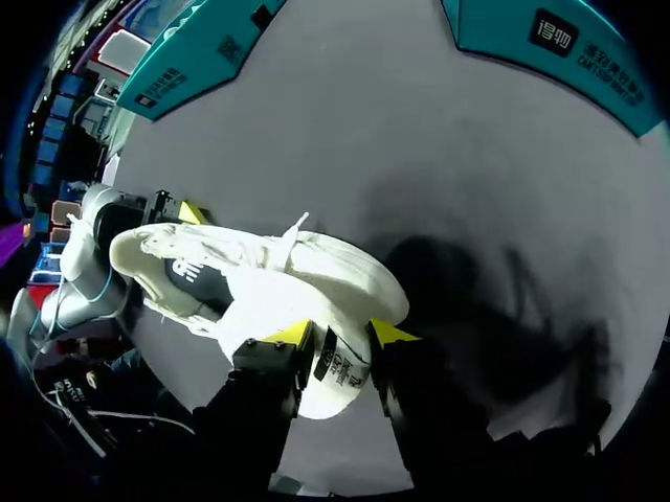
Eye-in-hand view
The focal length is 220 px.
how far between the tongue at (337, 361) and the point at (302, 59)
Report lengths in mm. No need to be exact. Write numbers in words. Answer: three hundred twenty-four millimetres
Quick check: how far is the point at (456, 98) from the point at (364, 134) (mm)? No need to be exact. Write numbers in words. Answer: ninety-nine millimetres
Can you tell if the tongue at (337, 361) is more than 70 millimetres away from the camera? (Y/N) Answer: Y
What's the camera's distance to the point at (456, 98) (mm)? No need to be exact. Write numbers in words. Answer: one hundred fifty-six millimetres
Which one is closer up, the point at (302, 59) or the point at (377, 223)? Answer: the point at (377, 223)
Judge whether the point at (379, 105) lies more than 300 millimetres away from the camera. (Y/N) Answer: N
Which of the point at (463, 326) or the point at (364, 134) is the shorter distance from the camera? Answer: the point at (463, 326)
